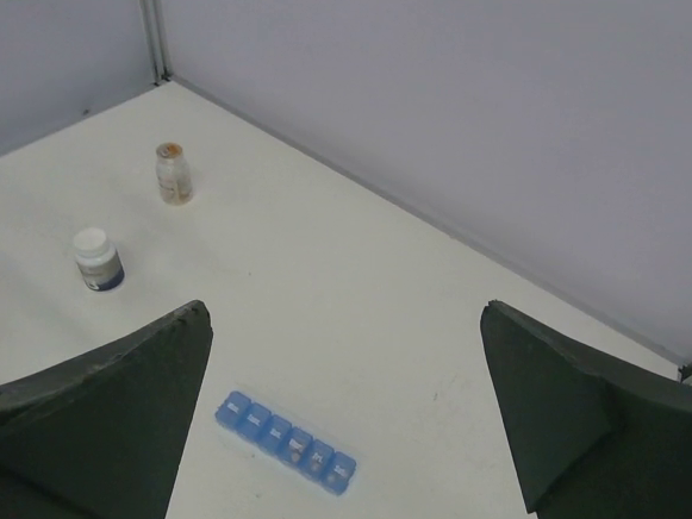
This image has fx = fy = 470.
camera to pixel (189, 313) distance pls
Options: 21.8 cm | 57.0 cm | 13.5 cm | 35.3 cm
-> 13.5 cm
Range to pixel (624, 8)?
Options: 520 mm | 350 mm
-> 520 mm
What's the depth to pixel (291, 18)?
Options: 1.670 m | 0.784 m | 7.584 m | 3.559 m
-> 0.784 m
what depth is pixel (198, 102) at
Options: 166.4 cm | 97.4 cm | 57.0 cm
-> 97.4 cm
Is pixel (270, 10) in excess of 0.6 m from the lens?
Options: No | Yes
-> Yes
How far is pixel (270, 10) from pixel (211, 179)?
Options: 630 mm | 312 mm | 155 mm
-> 312 mm
